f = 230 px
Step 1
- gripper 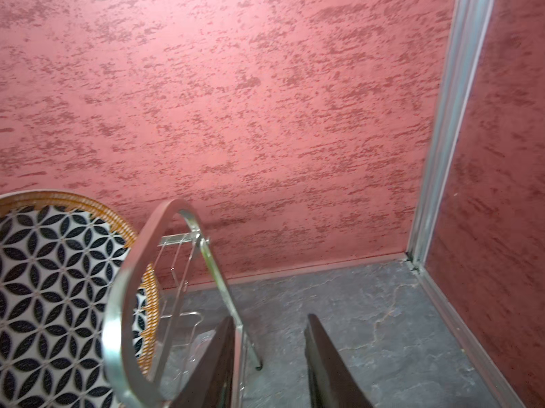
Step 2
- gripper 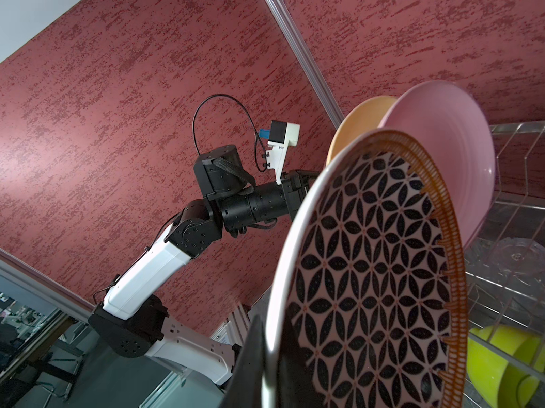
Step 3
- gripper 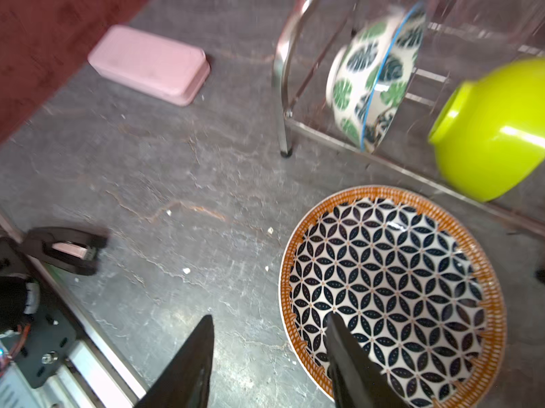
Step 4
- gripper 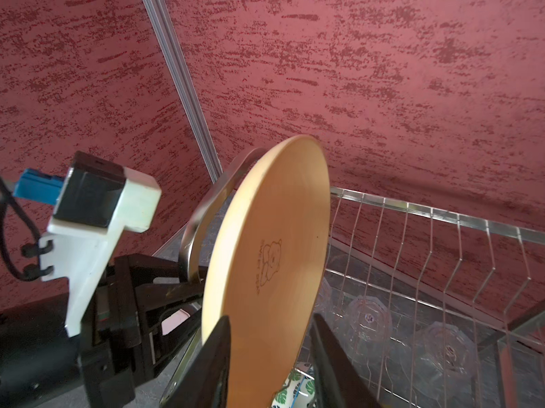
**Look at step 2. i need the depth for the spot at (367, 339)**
Roughly 14.1 cm.

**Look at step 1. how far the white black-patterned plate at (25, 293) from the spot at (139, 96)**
My estimate is 33.0 cm.

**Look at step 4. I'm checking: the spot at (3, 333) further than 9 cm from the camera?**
yes

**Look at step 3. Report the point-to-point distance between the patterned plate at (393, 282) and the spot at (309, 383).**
About 13.2 cm apart.

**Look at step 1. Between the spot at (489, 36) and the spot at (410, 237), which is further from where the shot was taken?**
The spot at (410, 237), I'd say.

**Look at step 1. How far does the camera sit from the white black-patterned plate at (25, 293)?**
Estimated at 17.9 cm.

